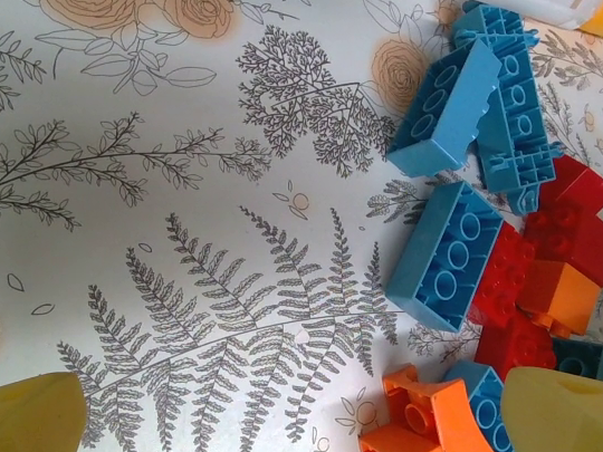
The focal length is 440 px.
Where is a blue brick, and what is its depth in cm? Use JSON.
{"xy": [434, 279], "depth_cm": 19.1}
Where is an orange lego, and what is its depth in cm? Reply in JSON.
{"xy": [558, 294], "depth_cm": 21.5}
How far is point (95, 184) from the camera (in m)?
0.155
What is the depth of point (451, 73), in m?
0.215
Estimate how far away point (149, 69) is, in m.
0.166
